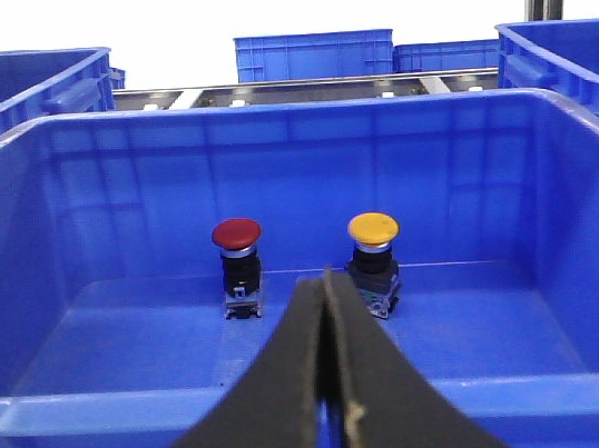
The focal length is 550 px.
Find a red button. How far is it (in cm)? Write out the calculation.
Pixel: (236, 234)
Opposite edges: (213, 234), (259, 234)
Size in the image = 259 - 213 = 46 px
True size ~ 3.7 cm
Distance from the camera = focal length * true size / size in the image = 550 * 3.7 / 46 = 44.2 cm
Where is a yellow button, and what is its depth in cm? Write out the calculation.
Pixel: (370, 228)
Opposite edges: (349, 229), (399, 229)
Size in the image = 399 - 349 = 50 px
True size ~ 3.9 cm
Distance from the camera = focal length * true size / size in the image = 550 * 3.9 / 50 = 42.9 cm
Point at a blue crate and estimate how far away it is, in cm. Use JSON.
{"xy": [533, 314], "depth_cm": 44.0}
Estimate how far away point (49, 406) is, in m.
0.17
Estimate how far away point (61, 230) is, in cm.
47.3
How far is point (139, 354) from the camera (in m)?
0.43
